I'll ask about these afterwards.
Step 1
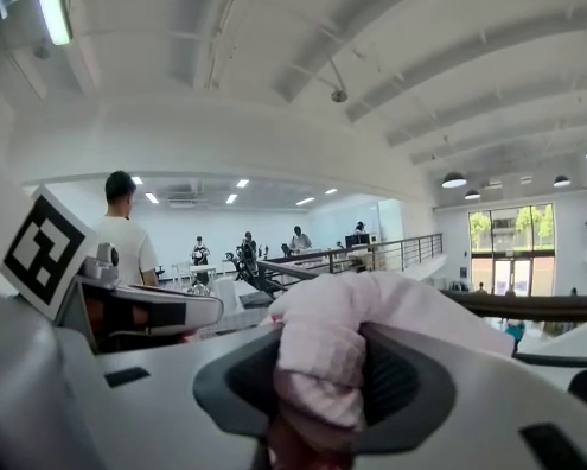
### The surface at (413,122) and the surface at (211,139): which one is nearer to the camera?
The surface at (211,139)

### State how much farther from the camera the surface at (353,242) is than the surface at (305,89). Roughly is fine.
2.2 metres

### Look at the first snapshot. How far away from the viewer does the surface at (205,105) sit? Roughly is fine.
2.0 metres

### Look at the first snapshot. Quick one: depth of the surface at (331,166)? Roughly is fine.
3.0 metres

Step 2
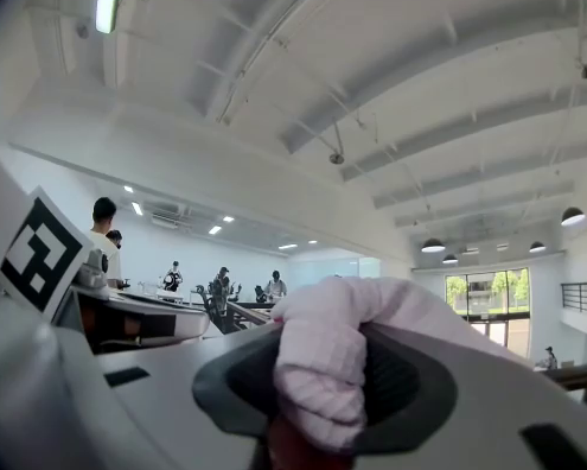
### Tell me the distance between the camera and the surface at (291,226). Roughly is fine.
2.9 metres

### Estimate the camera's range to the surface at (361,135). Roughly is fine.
2.6 metres

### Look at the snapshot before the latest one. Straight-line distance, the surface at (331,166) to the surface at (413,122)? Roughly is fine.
2.3 metres

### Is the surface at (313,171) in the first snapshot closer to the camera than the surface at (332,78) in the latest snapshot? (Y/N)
N

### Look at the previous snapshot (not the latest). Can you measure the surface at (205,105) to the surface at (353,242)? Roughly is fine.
4.1 metres

